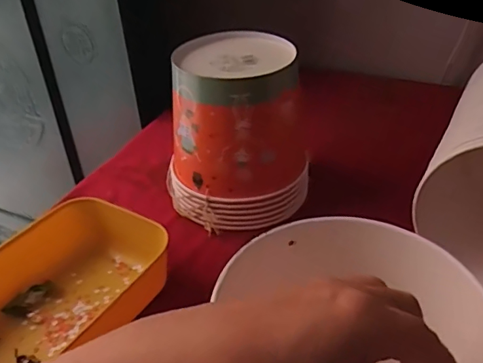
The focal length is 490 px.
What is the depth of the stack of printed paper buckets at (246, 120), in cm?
54.1
